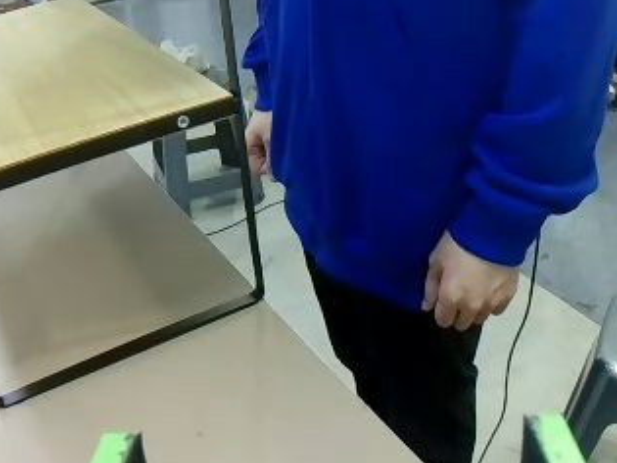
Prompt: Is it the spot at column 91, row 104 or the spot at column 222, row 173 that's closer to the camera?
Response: the spot at column 91, row 104

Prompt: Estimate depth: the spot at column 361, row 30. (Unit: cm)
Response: 55.3 centimeters

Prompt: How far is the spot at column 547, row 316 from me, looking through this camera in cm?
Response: 172.4 centimeters

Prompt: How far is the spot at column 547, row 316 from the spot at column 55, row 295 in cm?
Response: 144.7 centimeters

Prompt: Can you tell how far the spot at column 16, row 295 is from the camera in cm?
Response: 53.9 centimeters

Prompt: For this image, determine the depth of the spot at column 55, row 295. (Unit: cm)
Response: 53.9 centimeters

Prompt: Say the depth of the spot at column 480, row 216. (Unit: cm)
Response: 56.1 centimeters

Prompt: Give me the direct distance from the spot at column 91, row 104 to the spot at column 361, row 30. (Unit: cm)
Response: 23.1 centimeters

